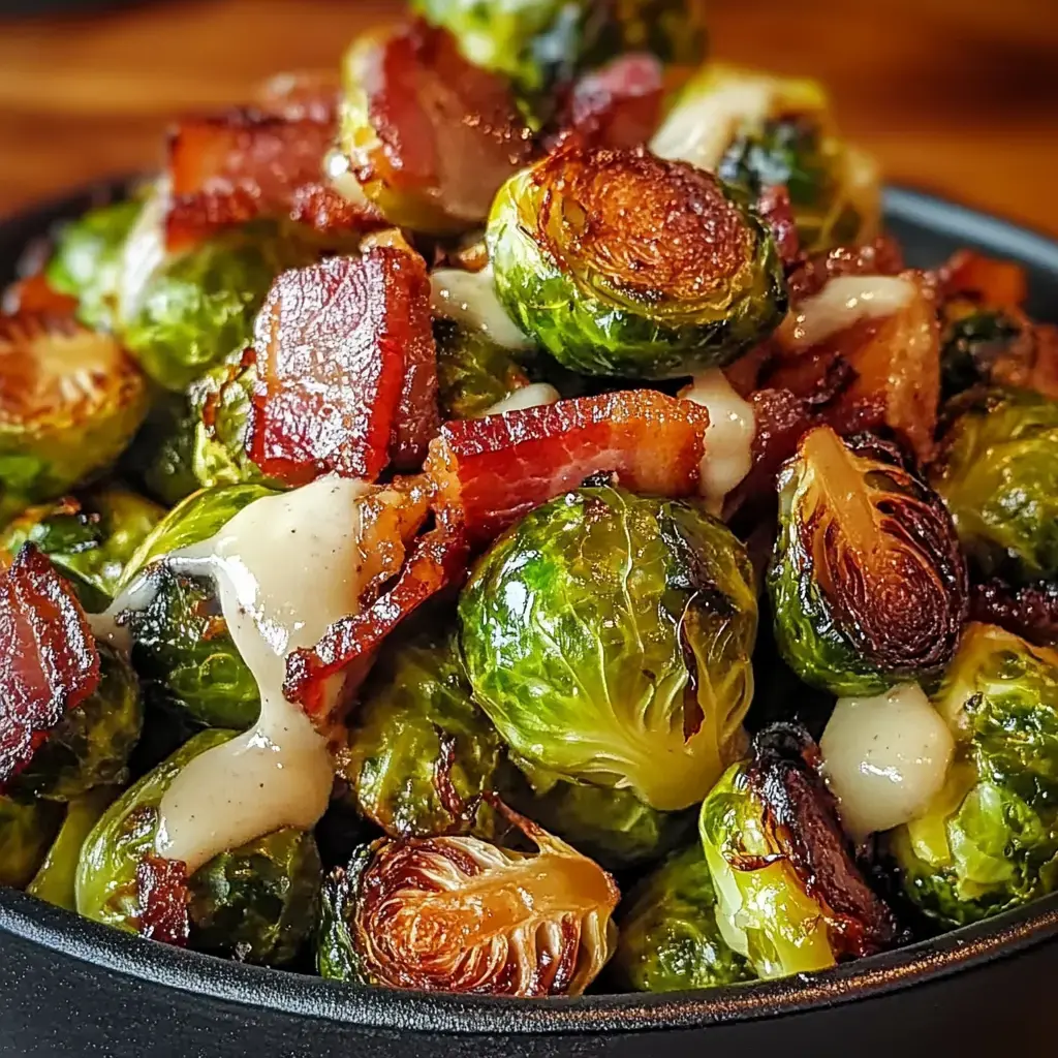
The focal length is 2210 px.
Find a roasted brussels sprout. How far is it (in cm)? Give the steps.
Location: (615, 643)
Opposite edges: (541, 505), (701, 795)
Size in pixels = sqrt((701 - 541)^2 + (795 - 505)^2) = 331 px
Actual size ≈ 3.5 cm
Distance from the camera = focal length * actual size / size in pixels = 2210 * 3.5 / 331 = 23.4 cm
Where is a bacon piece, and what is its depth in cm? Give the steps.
Location: (566, 455)
Opposite edges: (433, 478), (708, 424)
Size in pixels = sqrt((708 - 433)^2 + (478 - 424)^2) = 280 px
Actual size ≈ 3.0 cm
Distance from the camera = focal length * actual size / size in pixels = 2210 * 3.0 / 280 = 23.7 cm
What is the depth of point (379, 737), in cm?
23.9
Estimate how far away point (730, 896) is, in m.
0.23
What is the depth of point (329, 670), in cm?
23.1
